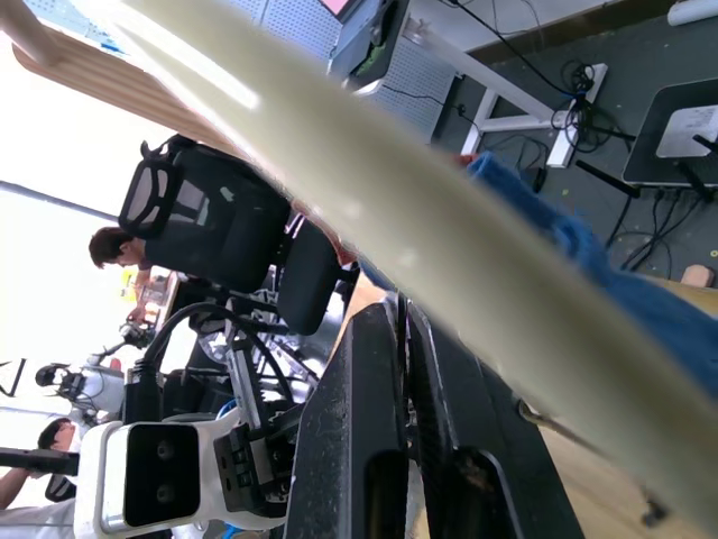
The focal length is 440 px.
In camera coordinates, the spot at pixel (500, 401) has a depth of 0.07 m.
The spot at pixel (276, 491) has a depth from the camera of 0.21 m.
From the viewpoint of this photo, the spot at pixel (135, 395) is 0.22 m away.
